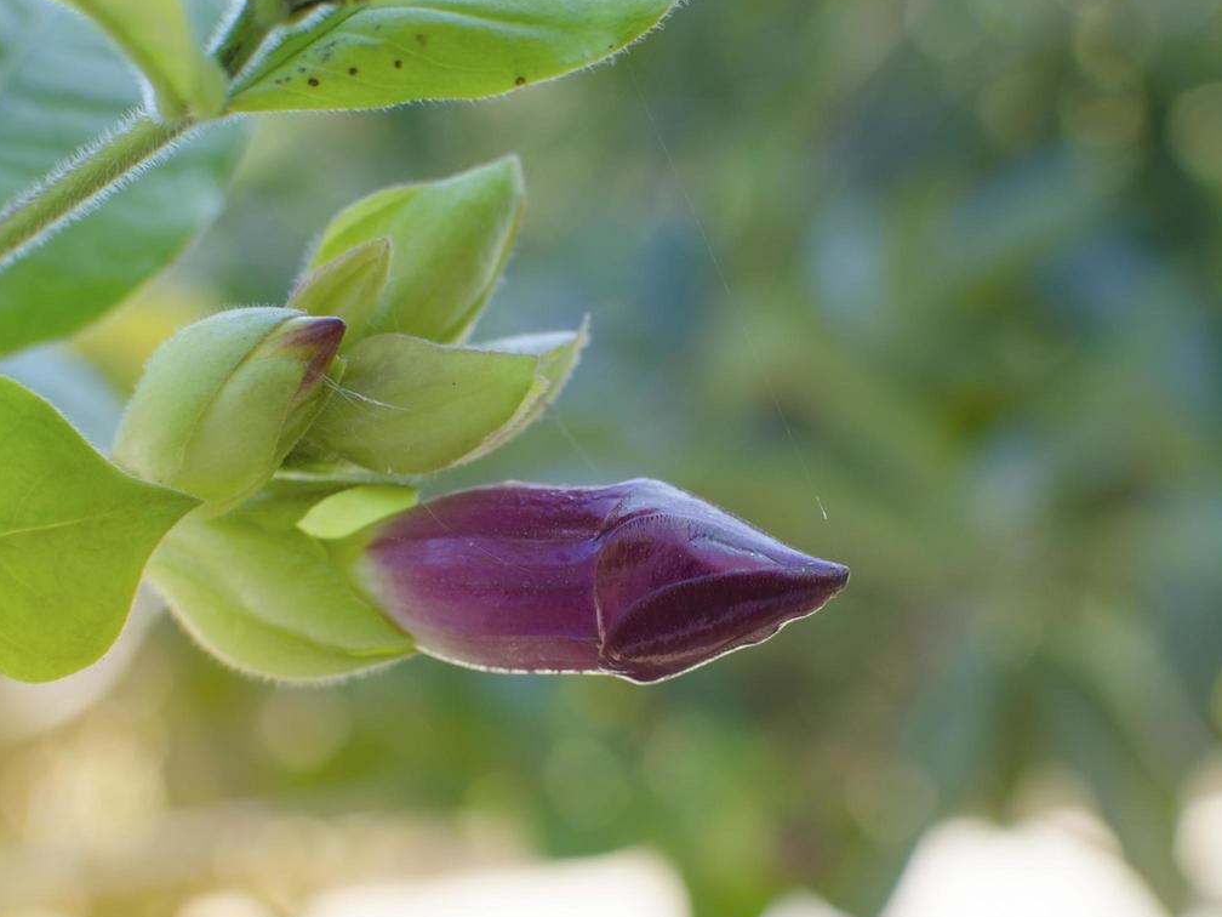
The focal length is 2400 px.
Actual length of the green bud casing at 277,588, please. Answer in a sentence.

It's 1.9 centimeters long.

Jaw opening for the purple flower bud at 587,579? Tell me briefly.

Probably around 1.2 centimeters.

i need the depth for the purple flower bud at 587,579
Tell me briefly.

15.2 centimeters or so.

Estimate the actual length of the purple flower bud at 587,579. Tell me briefly.

About 3.0 centimeters.

How wide is the green bud casing at 277,588 from the gripper's point of view? Tell me briefly.

Around 1.3 centimeters, I'd say.

Estimate the real-world distance between the purple flower bud at 587,579 and the green bud casing at 277,588. Tell me briefly.

Roughly 2.3 centimeters in a straight line.

